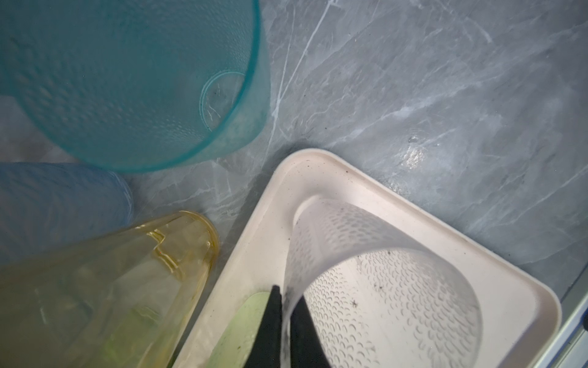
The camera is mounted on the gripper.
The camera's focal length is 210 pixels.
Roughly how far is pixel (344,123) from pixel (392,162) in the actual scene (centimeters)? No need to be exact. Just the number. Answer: 5
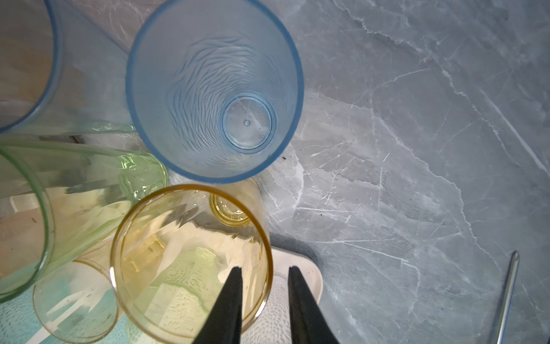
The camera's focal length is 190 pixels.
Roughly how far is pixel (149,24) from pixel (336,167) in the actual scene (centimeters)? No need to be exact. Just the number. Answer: 21
